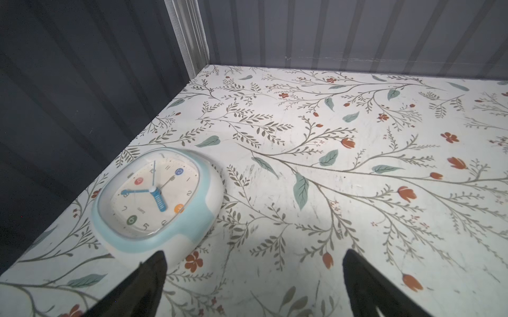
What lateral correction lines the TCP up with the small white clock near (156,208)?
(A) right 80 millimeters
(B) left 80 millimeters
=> B
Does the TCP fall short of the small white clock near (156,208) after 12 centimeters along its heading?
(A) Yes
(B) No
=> B
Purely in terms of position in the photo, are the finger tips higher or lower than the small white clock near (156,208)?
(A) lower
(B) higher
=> A
